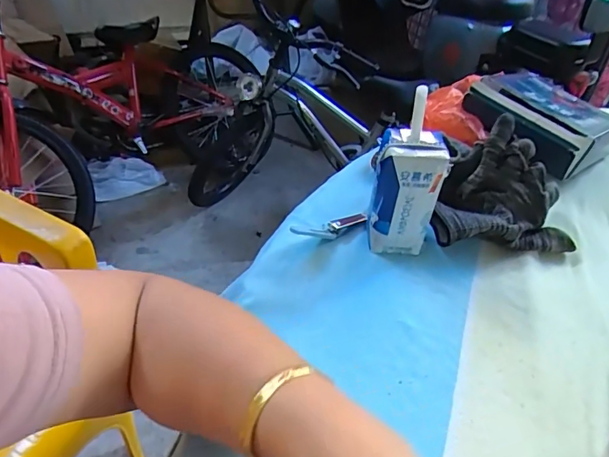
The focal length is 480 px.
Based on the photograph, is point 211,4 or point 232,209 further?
point 211,4

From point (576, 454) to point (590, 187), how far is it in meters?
0.346

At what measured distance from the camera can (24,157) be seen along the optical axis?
1523 mm

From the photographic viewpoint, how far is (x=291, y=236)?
1.398 feet

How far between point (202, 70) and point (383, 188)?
244.2 centimetres

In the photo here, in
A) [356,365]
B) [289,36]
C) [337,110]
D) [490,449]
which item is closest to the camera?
[490,449]

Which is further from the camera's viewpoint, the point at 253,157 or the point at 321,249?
the point at 253,157

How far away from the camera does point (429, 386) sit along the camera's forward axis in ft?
1.084

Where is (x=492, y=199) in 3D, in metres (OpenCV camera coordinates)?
(0.174, -0.027, 0.446)

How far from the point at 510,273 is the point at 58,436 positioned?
0.630 metres

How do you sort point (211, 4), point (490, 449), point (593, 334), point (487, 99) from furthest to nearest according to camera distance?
point (211, 4)
point (487, 99)
point (593, 334)
point (490, 449)

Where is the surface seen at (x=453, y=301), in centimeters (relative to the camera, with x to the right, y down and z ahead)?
(12.0, 5.9, 39.1)

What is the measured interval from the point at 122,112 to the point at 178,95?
38.5 centimetres

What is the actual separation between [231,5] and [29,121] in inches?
52.70

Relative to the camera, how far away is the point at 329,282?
1.307ft

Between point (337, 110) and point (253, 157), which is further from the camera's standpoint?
point (253, 157)

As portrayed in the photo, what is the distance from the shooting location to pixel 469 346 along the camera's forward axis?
0.357 metres

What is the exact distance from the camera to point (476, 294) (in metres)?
0.400

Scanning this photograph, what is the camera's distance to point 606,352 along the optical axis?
370 millimetres

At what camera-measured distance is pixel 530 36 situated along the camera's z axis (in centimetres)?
173.6

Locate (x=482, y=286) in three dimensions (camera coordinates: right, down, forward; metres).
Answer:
(0.150, 0.049, 0.407)

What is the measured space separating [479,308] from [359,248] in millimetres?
111

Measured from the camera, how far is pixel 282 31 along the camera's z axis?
4.251 feet
